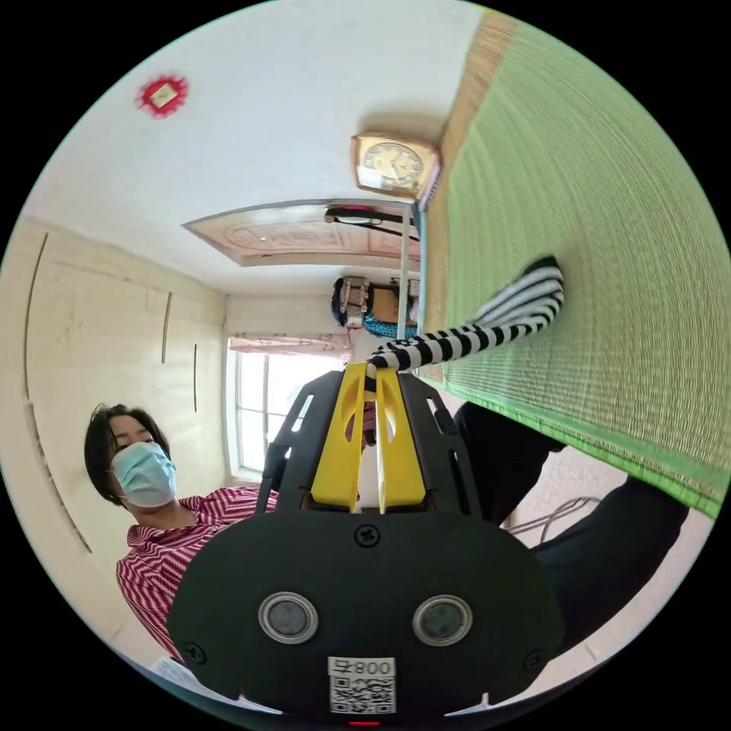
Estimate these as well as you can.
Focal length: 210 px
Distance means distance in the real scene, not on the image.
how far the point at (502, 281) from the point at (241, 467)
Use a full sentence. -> The straight-line distance between the point at (502, 281) and the point at (241, 467) is 13.6 feet.
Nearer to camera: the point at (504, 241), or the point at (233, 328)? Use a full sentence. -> Of the two, the point at (504, 241) and the point at (233, 328), the one nearest the camera is the point at (504, 241).
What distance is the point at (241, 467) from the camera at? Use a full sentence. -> The distance between the lens and the point at (241, 467) is 10.4 feet.
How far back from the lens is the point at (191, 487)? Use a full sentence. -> The range from the camera to the point at (191, 487) is 6.7 feet.
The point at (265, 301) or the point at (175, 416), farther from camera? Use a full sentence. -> Comparing the point at (265, 301) with the point at (175, 416), the object at greater depth is the point at (265, 301).
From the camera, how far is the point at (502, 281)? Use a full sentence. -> The distance from the camera to the point at (502, 281) is 0.9 feet.
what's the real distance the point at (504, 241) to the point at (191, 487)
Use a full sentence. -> A straight line from the point at (504, 241) to the point at (191, 487) would be 11.8 feet long.
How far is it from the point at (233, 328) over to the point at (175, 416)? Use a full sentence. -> The actual distance between the point at (233, 328) and the point at (175, 416) is close to 4.8 feet.
